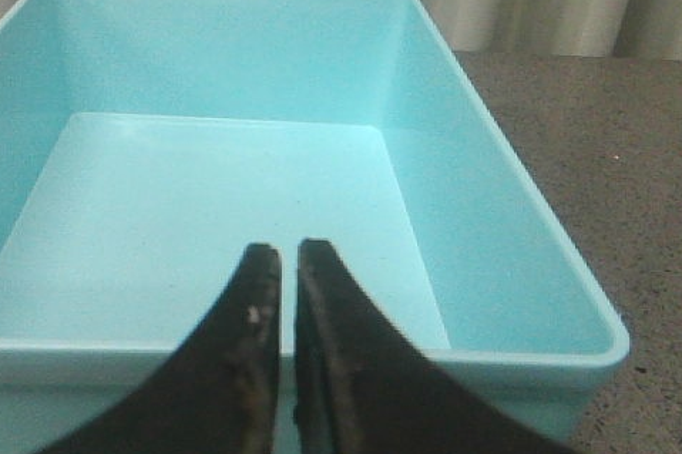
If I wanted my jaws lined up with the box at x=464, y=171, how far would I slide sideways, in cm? right: 8.6
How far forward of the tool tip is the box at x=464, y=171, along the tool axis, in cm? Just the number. 20.0
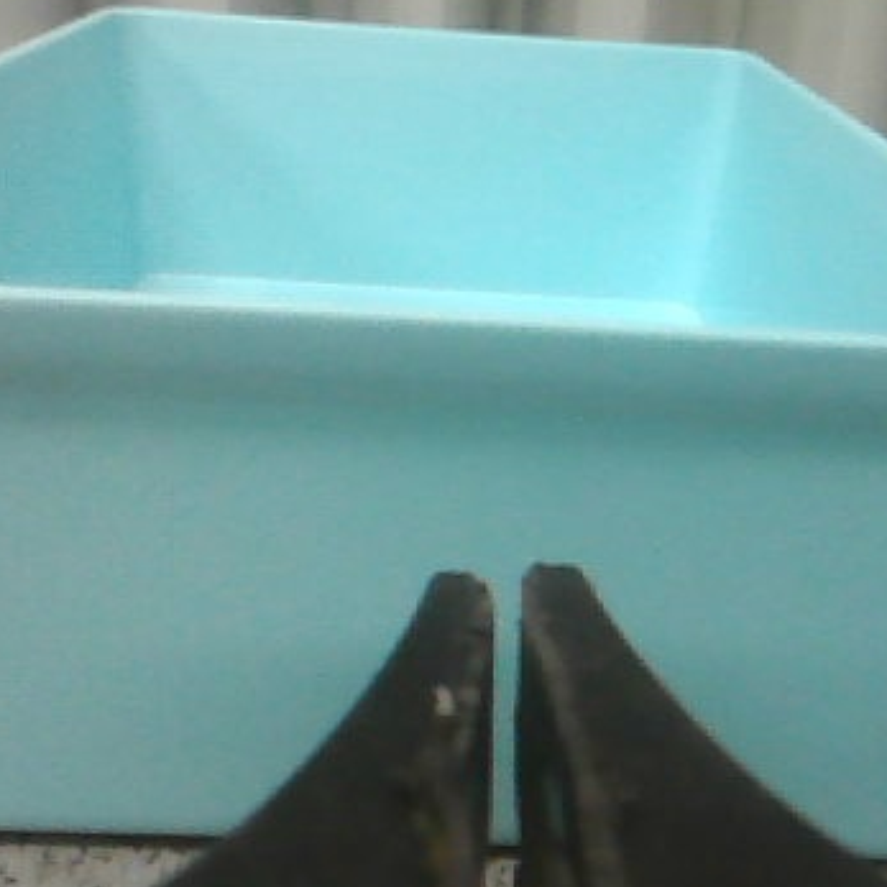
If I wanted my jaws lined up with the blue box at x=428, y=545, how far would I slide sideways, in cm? left: 1.0
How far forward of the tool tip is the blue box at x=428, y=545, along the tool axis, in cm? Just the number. 7.8
